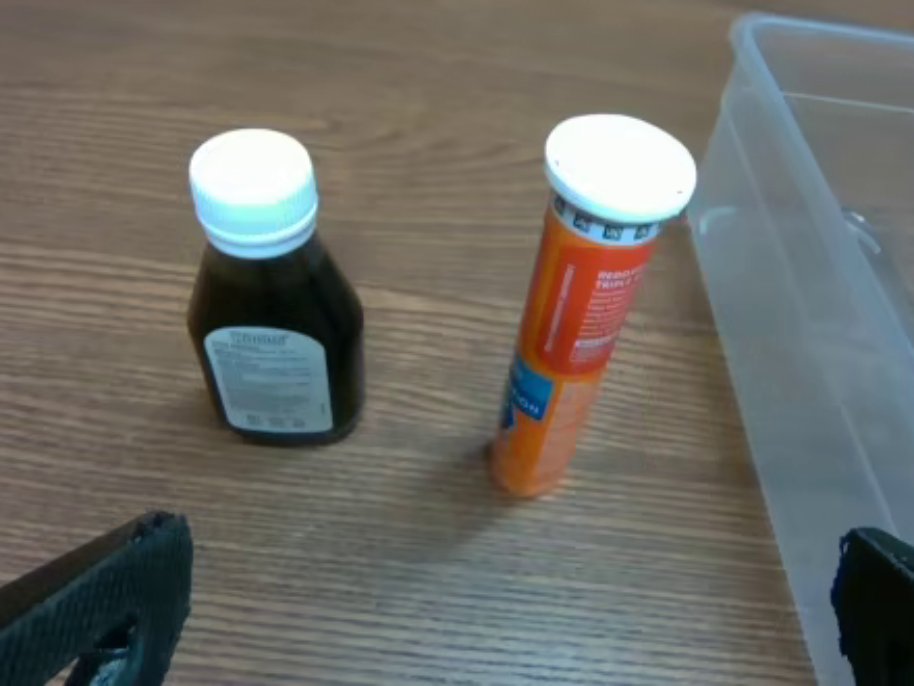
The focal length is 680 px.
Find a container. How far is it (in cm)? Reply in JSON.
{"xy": [622, 173], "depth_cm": 14.3}
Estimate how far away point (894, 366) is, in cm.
17.7
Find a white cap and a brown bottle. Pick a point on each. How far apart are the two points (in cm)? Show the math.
White cap: at (252, 173), depth: about 16.5 cm
Brown bottle: at (275, 308), depth: about 18.6 cm
Difference in the image plane: about 3.3 cm
Depth difference = 18.6 - 16.5 = 2.1 cm
Straight-line distance = sqrt(difference in the image plane^2 + depth difference^2) = sqrt(3.3^2 + 2.1^2) = 3.9 cm
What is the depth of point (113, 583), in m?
0.077
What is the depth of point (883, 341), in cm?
17.9
